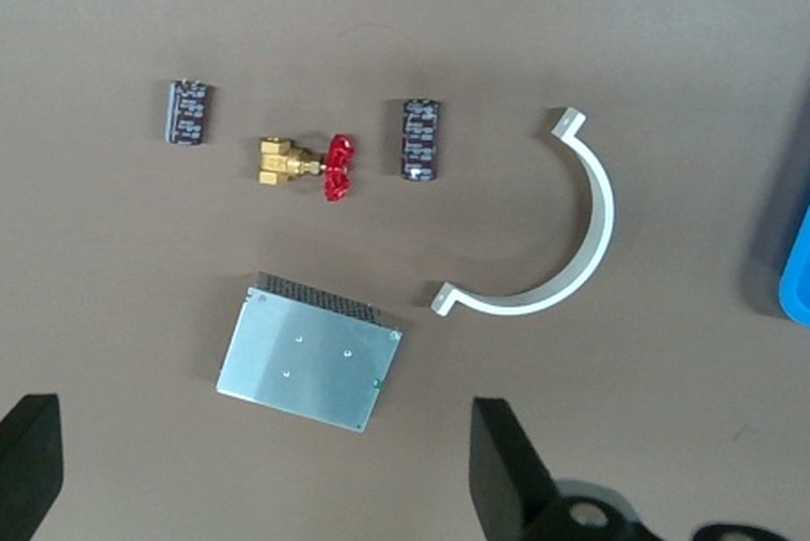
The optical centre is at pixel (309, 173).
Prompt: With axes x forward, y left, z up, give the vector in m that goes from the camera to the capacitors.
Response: (0.534, 0.090, 0.046)

